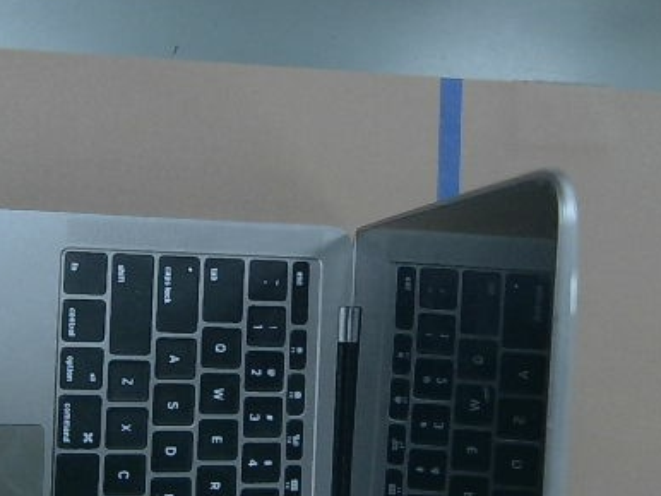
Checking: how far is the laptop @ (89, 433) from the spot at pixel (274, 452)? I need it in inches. About 3.0 in
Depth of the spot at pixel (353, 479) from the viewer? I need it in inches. About 13.3 in
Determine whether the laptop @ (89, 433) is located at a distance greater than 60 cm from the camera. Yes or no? No
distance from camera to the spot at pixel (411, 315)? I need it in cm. About 34.3 cm
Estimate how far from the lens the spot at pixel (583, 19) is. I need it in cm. About 132.2 cm
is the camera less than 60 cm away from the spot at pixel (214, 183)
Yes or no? Yes
